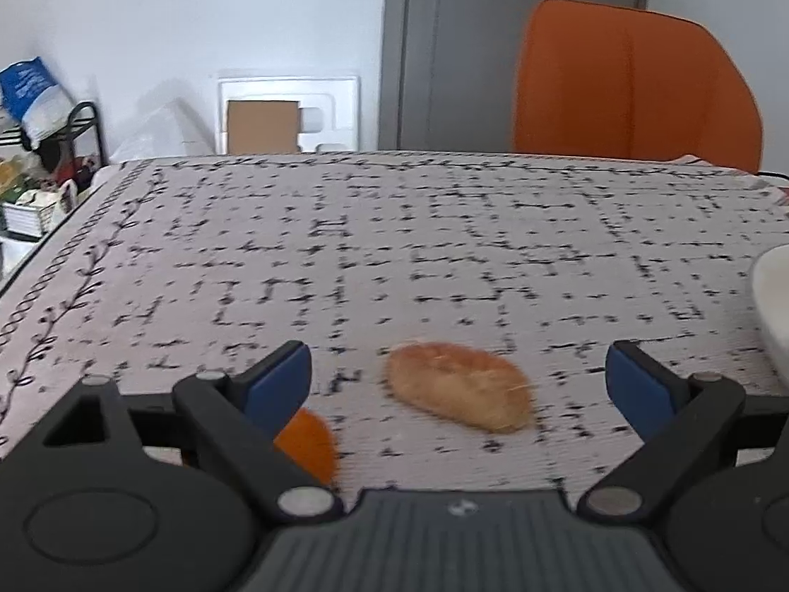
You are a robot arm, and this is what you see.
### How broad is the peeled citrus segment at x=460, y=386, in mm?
35 millimeters

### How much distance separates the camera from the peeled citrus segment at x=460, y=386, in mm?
225 millimeters

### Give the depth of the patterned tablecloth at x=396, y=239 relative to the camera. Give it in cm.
35.1 centimeters

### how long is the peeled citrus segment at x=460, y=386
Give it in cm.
7.0 centimeters

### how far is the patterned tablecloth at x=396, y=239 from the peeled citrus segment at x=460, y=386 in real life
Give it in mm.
146 millimeters

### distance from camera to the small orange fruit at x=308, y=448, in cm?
16.8 centimeters

